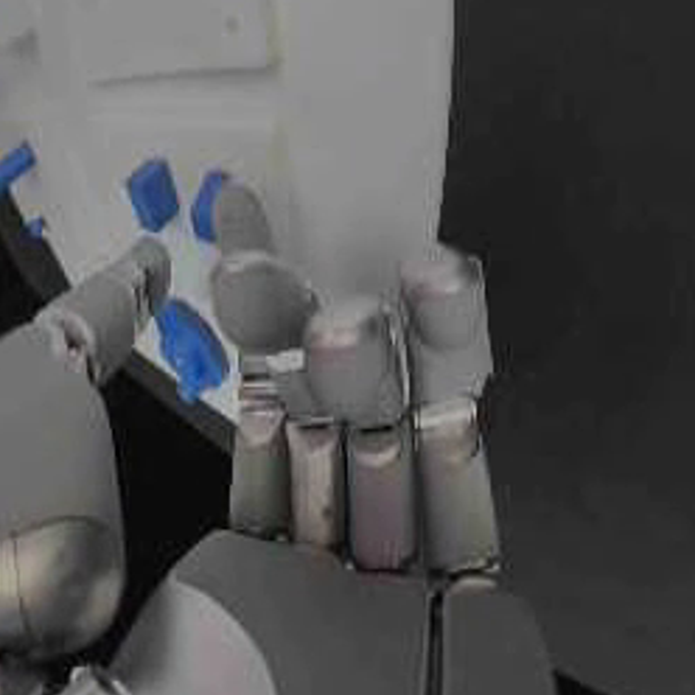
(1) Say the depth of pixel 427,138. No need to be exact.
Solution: It's 10 centimetres away.
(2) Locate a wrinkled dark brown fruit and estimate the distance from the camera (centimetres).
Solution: I can't see the wrinkled dark brown fruit here.
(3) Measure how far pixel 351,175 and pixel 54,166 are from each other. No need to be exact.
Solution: Approximately 21 centimetres.
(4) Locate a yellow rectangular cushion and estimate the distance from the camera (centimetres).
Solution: I'd need a view that shows the yellow rectangular cushion, and this one doesn't.
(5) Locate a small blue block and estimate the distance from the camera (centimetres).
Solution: 189,348, 22 centimetres
